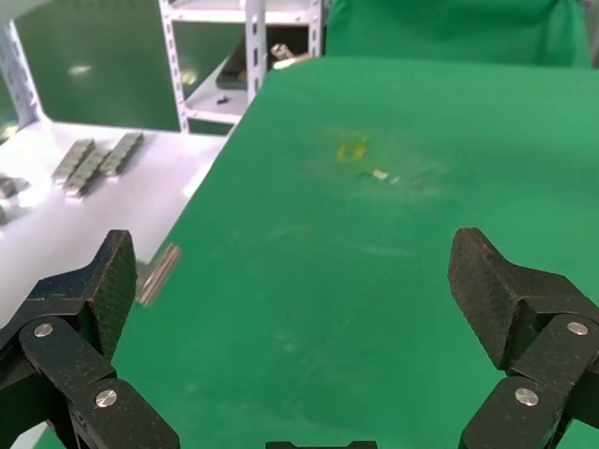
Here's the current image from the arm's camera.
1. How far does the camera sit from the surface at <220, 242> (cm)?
48.0 cm.
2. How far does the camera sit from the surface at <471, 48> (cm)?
121.9 cm.
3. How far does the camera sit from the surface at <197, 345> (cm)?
38.9 cm.
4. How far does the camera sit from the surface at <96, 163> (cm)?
76.3 cm.
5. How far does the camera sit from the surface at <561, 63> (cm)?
114.2 cm.
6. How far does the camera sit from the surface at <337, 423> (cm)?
34.5 cm.
